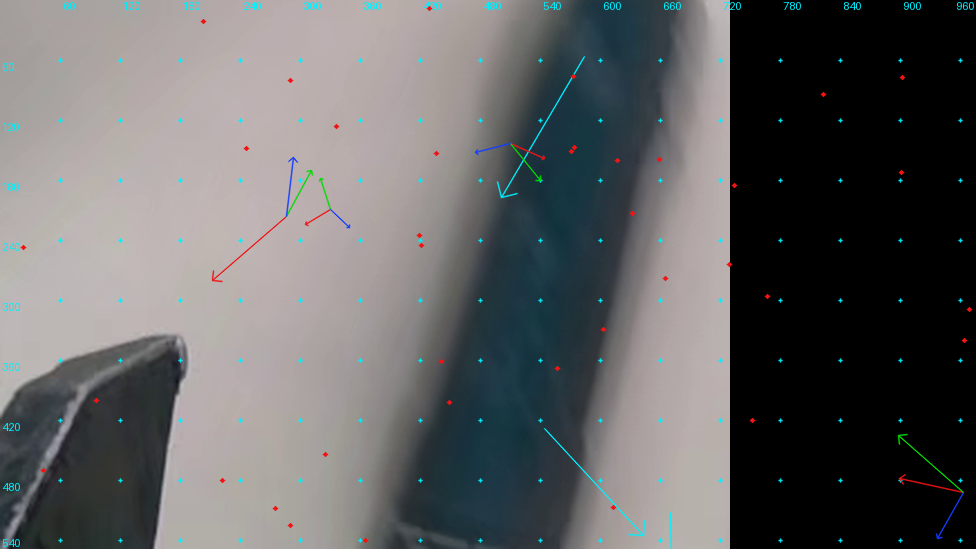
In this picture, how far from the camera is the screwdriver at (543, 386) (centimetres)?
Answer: 17.2 cm
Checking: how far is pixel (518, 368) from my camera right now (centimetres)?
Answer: 17.4 cm
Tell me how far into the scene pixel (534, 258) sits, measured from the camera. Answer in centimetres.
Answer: 18.1 cm
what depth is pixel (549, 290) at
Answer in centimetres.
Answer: 17.8 cm
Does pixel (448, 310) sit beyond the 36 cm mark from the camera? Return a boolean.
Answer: false
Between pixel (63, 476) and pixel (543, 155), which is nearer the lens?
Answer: pixel (63, 476)
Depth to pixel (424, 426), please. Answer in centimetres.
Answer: 18.0 cm
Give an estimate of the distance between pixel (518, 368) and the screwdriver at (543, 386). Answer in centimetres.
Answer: 0.6 cm
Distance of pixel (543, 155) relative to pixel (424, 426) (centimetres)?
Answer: 6.3 cm
